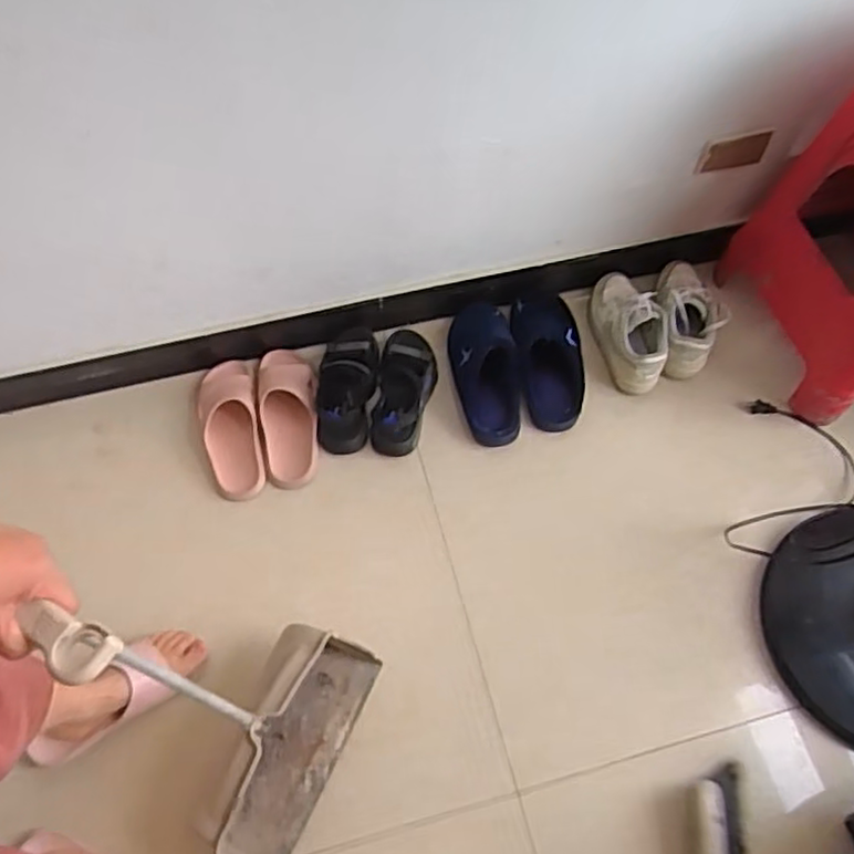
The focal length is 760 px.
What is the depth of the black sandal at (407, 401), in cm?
133.7
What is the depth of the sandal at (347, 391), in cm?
133.3
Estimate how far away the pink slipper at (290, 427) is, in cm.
131.4
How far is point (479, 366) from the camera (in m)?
1.291
